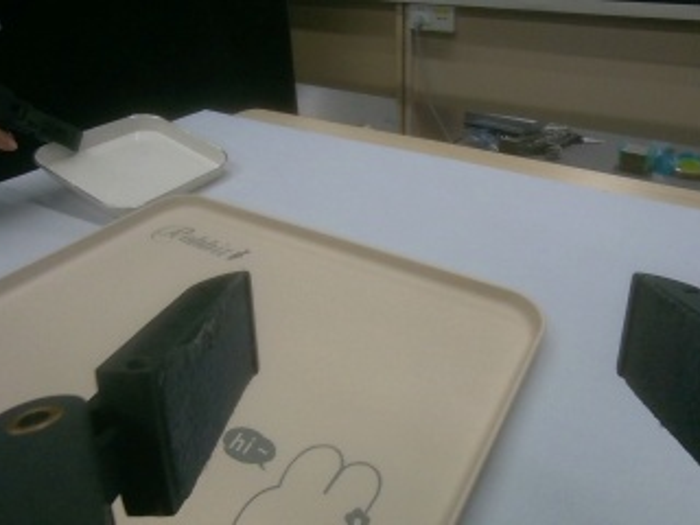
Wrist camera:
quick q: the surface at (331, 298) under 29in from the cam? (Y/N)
Y
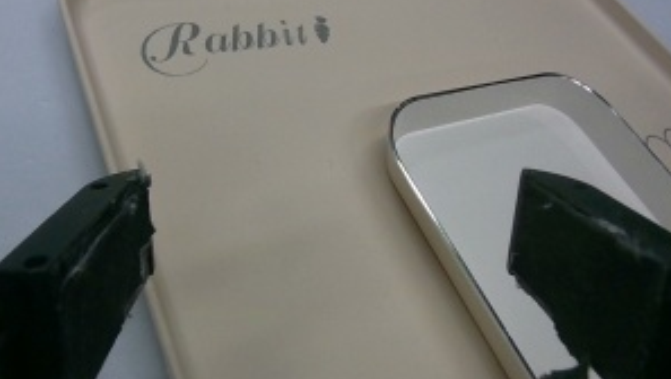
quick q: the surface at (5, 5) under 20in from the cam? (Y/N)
Y
